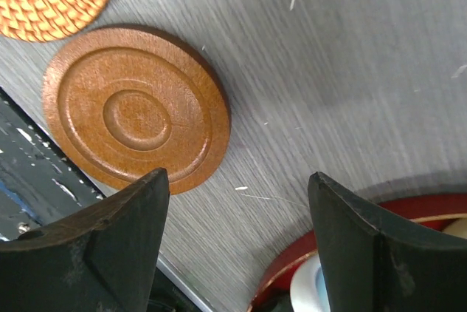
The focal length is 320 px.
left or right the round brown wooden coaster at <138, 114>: Left.
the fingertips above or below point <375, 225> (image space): Above.
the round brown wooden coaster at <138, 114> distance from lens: 187 mm.
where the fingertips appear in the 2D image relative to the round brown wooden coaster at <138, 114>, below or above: Below.
